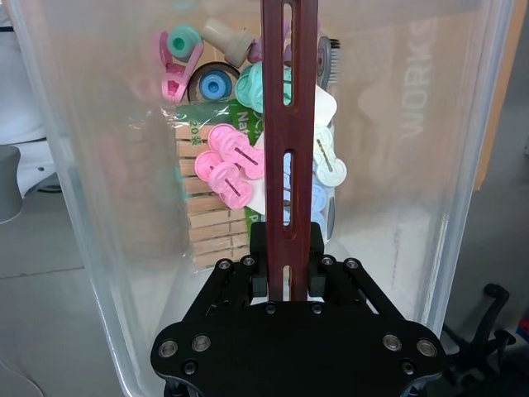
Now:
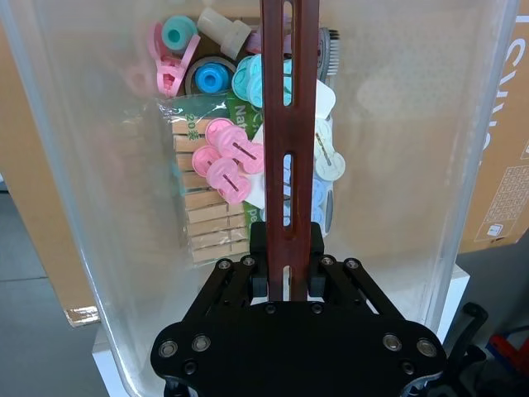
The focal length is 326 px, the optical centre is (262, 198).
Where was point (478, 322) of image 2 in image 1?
[500, 302]
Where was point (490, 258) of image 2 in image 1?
[504, 236]
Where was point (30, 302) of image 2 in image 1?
[77, 290]
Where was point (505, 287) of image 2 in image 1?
[526, 266]
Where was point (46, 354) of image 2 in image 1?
[91, 339]
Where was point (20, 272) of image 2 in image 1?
[67, 263]
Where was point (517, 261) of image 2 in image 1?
out of view
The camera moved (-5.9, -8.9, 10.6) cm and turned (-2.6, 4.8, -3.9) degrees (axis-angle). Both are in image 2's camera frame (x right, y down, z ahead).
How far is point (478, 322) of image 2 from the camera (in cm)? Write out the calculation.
In image 1: (500, 302)
Lens distortion: small
With the camera's turn undone = (500, 302) rotated by (2.6, -4.8, 3.9) degrees = (451, 295)
Disparity in x = 451 - 478 = -27 px
Pixels from centre = 451 - 262 = 189 px
Depth = (focal length * move right - pixels from centre * move ahead) / disparity = (326 * (-5.9) - 189 * 10.6) / (-27) = (-1923.4 - 2003.4) / (-27) = -3926.8 / (-27) = 145.4 cm
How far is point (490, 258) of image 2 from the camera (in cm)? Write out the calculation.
In image 1: (504, 236)
Lens distortion: small
With the camera's turn undone = (504, 236) rotated by (2.6, -4.8, 3.9) degrees = (461, 234)
Disparity in x = 461 - 490 = -29 px
Pixels from centre = 461 - 262 = 199 px
Depth = (focal length * move right - pixels from centre * move ahead) / disparity = (326 * (-5.9) - 199 * 10.6) / (-29) = (-1923.4 - 2109.4) / (-29) = -4032.8 / (-29) = 139.1 cm
